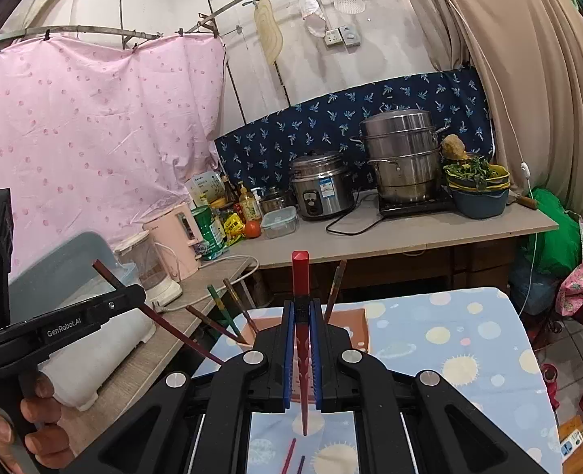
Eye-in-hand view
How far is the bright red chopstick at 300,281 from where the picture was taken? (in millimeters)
approximately 108 millimeters
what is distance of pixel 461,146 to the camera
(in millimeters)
approximately 770 millimeters
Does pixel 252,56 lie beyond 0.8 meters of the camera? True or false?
true
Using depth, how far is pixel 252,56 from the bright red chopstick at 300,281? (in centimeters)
approximately 151.2 centimeters
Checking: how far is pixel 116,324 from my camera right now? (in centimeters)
approximately 44.2 centimeters
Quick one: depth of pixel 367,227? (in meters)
approximately 0.853 meters
